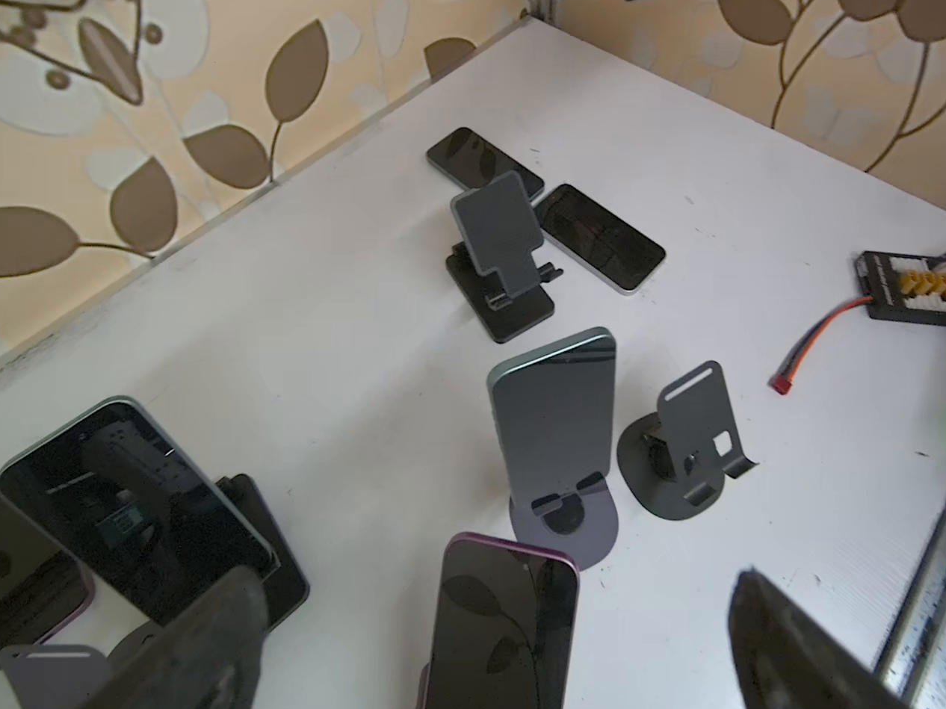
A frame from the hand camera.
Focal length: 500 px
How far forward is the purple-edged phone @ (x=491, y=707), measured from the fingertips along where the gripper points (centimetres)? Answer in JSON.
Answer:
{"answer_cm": 8.0}
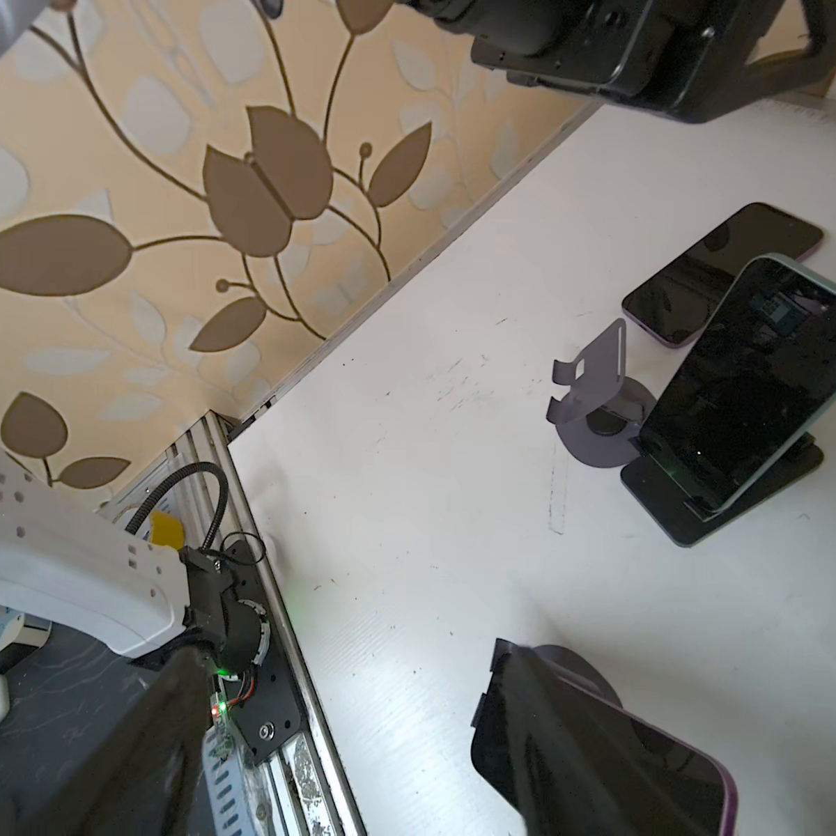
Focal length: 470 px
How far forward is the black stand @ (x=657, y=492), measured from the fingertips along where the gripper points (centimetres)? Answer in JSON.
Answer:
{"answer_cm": 24.0}
